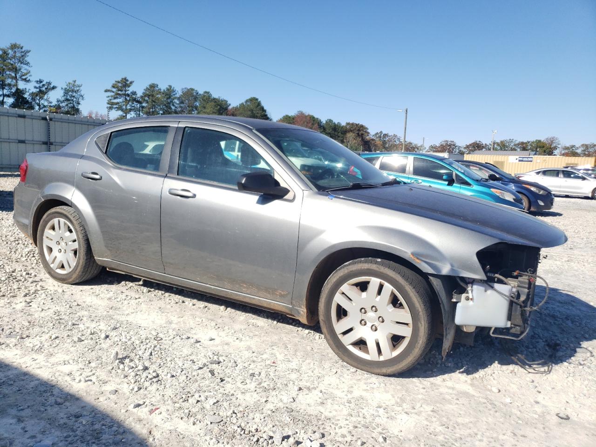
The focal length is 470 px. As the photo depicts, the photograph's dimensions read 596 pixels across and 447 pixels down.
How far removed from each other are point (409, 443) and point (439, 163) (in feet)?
27.6

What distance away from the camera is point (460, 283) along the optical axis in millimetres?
3080

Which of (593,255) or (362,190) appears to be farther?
(593,255)

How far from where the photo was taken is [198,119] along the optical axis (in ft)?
13.7

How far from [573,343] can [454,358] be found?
1.14 m

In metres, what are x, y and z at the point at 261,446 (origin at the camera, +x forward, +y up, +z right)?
(2.43, -1.15, -0.19)

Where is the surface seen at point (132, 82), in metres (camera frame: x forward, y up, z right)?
(60.34, 17.98, -21.19)

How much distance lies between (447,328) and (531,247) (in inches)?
32.0

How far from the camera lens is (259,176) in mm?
3432

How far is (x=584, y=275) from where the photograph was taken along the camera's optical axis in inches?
245

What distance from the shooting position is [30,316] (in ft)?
13.0

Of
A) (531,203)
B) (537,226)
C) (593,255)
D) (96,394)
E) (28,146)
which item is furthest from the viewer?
(28,146)

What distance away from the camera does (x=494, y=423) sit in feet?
9.01

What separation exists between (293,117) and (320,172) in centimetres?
5679

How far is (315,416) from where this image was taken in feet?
8.96

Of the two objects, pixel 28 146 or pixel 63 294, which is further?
pixel 28 146

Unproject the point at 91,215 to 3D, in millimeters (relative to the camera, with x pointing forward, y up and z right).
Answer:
(4379, 75, -1909)

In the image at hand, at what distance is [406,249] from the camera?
10.1 feet

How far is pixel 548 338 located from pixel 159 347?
3.17m

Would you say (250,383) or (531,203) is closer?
(250,383)

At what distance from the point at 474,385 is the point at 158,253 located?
2685 mm

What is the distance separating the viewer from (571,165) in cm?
5109

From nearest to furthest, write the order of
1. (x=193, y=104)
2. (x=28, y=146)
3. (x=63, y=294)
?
(x=63, y=294) → (x=28, y=146) → (x=193, y=104)
